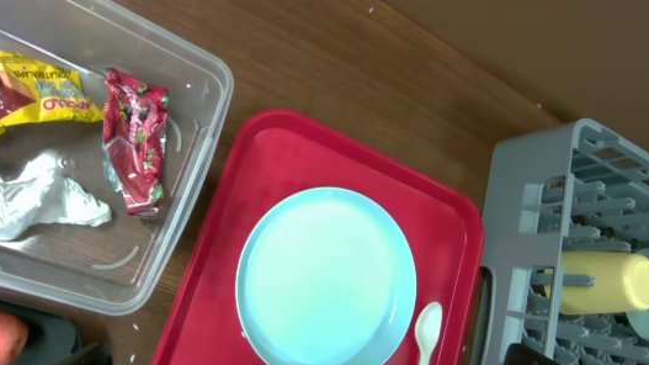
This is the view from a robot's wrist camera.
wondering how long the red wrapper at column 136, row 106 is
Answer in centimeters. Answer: 11.0 centimeters
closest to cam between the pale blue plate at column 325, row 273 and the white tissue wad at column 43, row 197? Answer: the white tissue wad
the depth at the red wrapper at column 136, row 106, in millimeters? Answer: 329 millimeters
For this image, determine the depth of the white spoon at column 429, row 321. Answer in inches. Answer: 16.7 inches
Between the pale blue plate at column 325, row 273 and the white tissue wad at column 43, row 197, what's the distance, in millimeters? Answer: 246 millimeters
